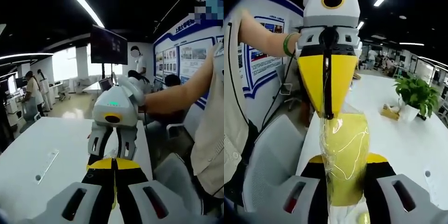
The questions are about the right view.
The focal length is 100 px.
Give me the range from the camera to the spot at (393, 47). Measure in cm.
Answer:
419.4 cm
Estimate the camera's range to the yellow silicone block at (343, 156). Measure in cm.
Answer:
7.1 cm
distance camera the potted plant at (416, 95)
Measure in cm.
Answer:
42.8 cm
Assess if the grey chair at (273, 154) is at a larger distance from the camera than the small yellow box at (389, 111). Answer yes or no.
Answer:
No
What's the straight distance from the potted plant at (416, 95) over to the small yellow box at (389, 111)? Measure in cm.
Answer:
22.3 cm
